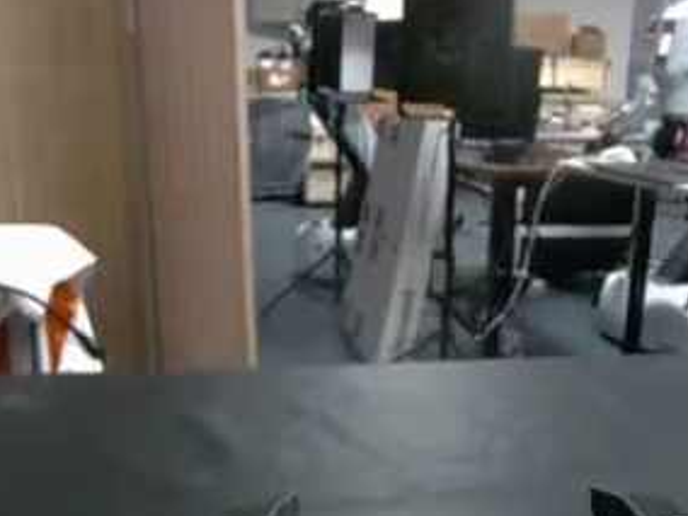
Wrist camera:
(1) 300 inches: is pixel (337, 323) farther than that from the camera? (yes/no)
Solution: no
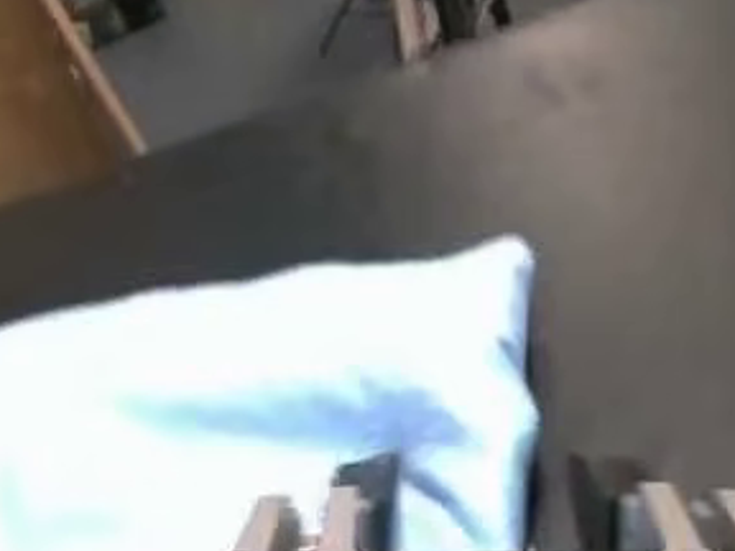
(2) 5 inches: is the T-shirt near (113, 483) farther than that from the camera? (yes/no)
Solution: yes
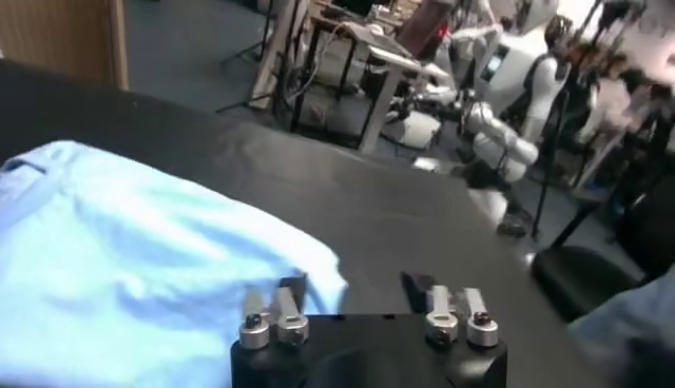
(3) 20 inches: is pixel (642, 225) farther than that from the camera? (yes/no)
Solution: yes
